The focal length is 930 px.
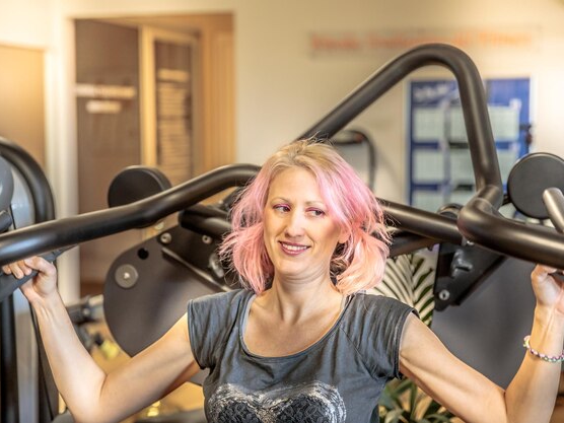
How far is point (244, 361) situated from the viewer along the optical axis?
172 centimetres

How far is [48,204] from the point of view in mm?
2380

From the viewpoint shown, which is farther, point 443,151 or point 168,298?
point 443,151

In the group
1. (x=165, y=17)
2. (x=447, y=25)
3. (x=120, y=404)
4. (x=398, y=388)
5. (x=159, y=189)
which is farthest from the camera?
(x=165, y=17)

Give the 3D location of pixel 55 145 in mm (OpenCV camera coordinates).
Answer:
(-1696, -493, 6932)

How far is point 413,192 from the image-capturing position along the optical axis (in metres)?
6.07

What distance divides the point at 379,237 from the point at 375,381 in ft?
1.32

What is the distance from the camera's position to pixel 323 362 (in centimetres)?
165

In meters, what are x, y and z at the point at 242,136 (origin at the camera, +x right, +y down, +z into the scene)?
(-0.27, -0.52, 6.42)

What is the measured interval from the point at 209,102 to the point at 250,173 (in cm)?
674

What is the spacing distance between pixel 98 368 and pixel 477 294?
86 cm

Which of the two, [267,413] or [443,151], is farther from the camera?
[443,151]

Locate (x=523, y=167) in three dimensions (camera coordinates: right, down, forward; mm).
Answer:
(505, -91, 1936)

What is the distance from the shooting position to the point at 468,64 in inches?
88.9

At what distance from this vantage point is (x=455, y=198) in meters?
5.99

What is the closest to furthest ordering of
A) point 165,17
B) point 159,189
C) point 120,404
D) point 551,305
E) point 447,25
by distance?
point 551,305 < point 120,404 < point 159,189 < point 447,25 < point 165,17

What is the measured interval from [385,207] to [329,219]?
34cm

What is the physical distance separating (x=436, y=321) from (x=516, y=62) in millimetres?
3974

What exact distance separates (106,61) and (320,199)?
5.75 meters

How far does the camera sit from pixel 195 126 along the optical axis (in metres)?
8.62

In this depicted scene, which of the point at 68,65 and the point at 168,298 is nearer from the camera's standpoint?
the point at 168,298

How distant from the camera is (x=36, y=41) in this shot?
6.58 meters

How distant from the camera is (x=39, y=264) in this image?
1701 mm
